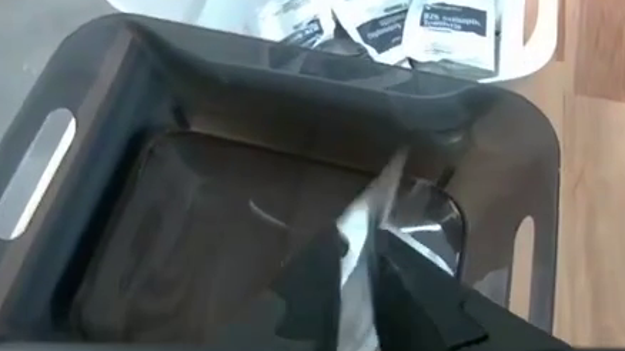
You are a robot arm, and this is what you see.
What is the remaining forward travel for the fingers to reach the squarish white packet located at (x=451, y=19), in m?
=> 0.170
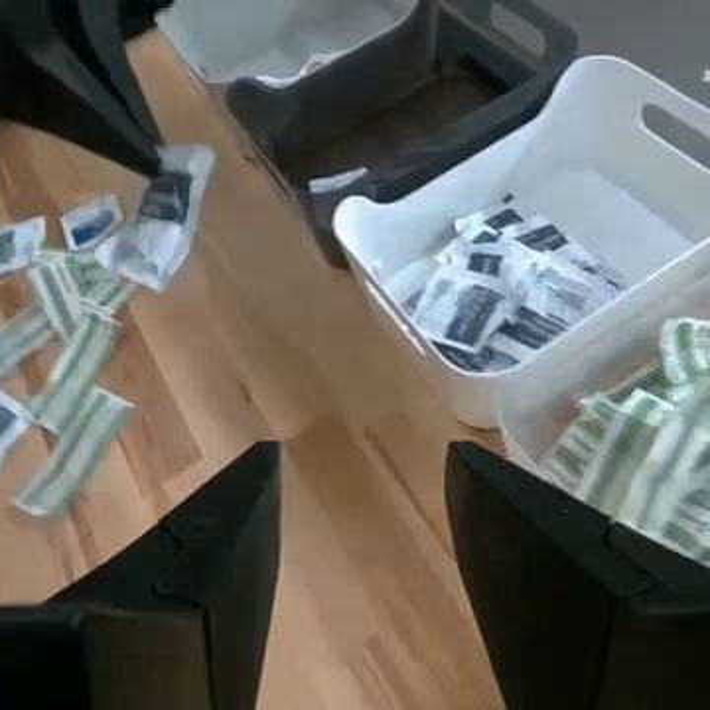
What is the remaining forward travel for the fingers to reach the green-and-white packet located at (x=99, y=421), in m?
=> 0.273
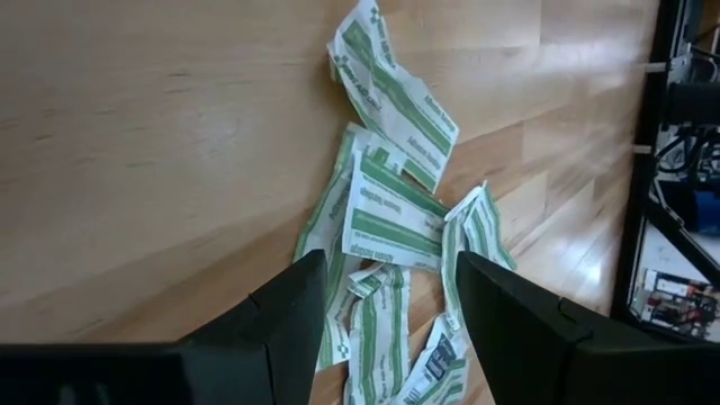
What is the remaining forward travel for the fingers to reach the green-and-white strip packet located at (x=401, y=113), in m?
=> 0.051
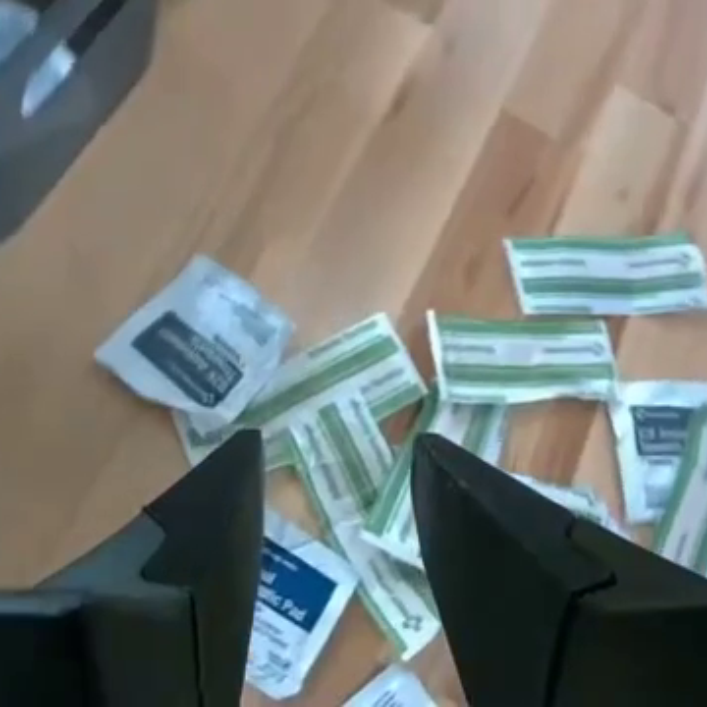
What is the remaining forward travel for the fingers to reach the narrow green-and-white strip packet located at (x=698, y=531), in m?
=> 0.112
